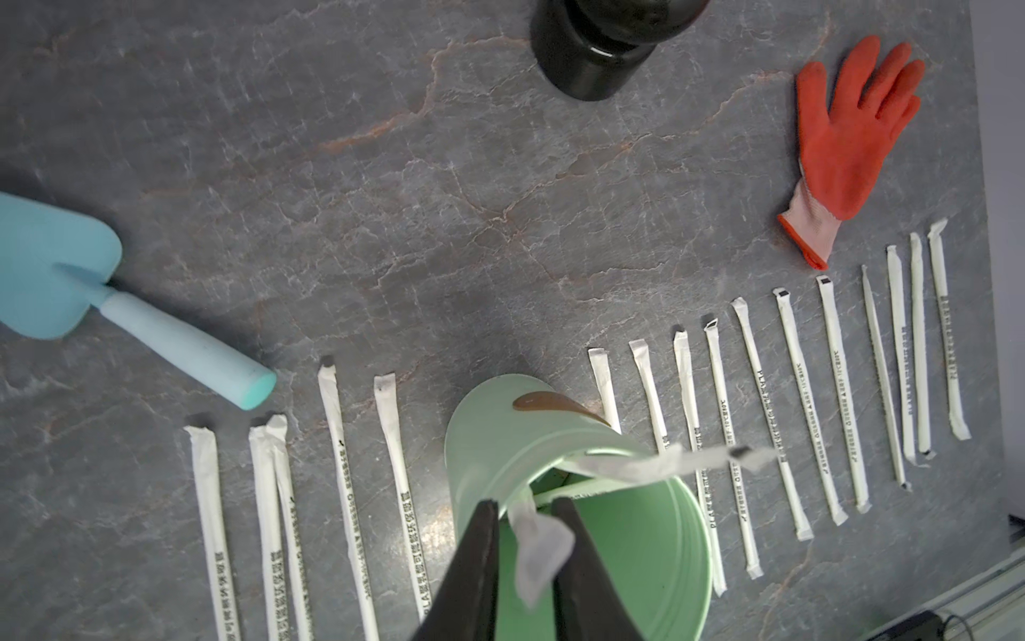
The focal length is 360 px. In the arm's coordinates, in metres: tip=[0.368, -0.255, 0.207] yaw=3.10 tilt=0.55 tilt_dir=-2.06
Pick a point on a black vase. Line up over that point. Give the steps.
Black vase: at (592, 38)
Spot straight below the gripper: (517, 520)
Gap right in the picture ≈ 0.086 m
Gap up in the picture ≈ 0.227 m
Picture right, in the arm's axes = (cos(yaw), sin(yaw)) = (cos(3.10), sin(3.10)) = (-0.999, 0.042)
Picture up, in the arm's axes = (-sin(yaw), cos(yaw)) = (-0.042, -0.999)
Move = gap right × picture right + gap up × picture up = 0.086 × (-0.999, 0.042) + 0.227 × (-0.042, -0.999) = (-0.095, -0.223) m
Goal = tip + move = (0.368, -0.255) + (-0.095, -0.223) = (0.273, -0.478) m
Length of the move = √((-0.095)² + (-0.223)²) = 0.242 m
Lined up before moving (within 0.02 m)? 0.242 ≥ 0.02, so no
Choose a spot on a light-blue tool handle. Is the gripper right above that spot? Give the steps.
Light-blue tool handle: at (226, 370)
Spot straight below the gripper: (517, 520)
Gap right in the picture ≈ -0.138 m
Gap up in the picture ≈ 0.023 m
Picture right, in the arm's axes = (cos(yaw), sin(yaw)) = (cos(3.10), sin(3.10)) = (-0.999, 0.042)
Picture up, in the arm's axes = (-sin(yaw), cos(yaw)) = (-0.042, -0.999)
Move = gap right × picture right + gap up × picture up = -0.138 × (-0.999, 0.042) + 0.023 × (-0.042, -0.999) = (0.137, -0.029) m
Goal = tip + move = (0.368, -0.255) + (0.137, -0.029) = (0.505, -0.284) m
Length of the move = √(0.137² + (-0.029)²) = 0.140 m
Lined up (within 0.02 m)? 0.140 ≥ 0.02, so no
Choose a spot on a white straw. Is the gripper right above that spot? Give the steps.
White straw: at (386, 399)
Spot straight below the gripper: (517, 520)
Gap right in the picture ≈ -0.049 m
Gap up in the picture ≈ -0.002 m
Picture right, in the arm's axes = (cos(yaw), sin(yaw)) = (cos(3.10), sin(3.10)) = (-0.999, 0.042)
Picture up, in the arm's axes = (-sin(yaw), cos(yaw)) = (-0.042, -0.999)
Move = gap right × picture right + gap up × picture up = -0.049 × (-0.999, 0.042) + (-0.002) × (-0.042, -0.999) = (0.049, 0.000) m
Goal = tip + move = (0.368, -0.255) + (0.049, 0.000) = (0.417, -0.255) m
Length of the move = √(0.049² + 0.000²) = 0.049 m
Lined up (within 0.02 m)? 0.049 ≥ 0.02, so no
